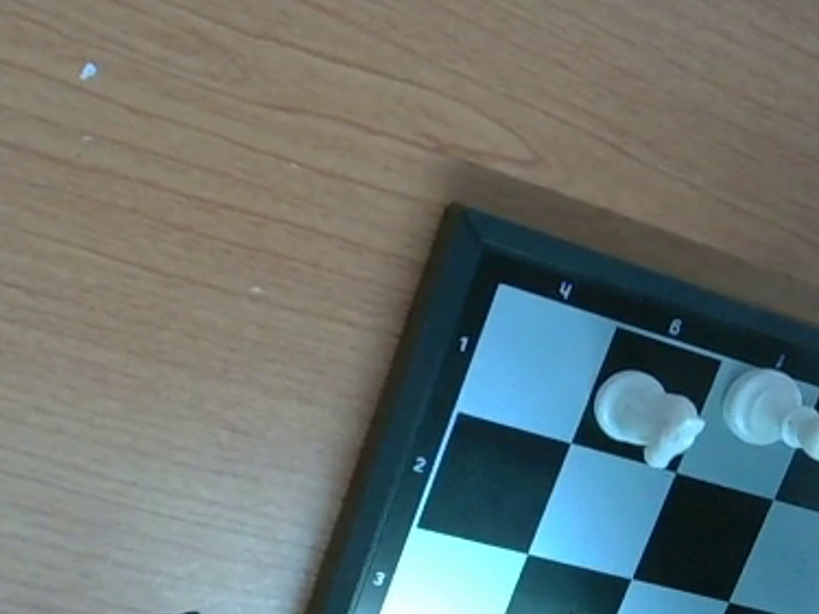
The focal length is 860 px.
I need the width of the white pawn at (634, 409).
0.016m
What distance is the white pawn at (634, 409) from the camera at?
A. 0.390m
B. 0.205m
B
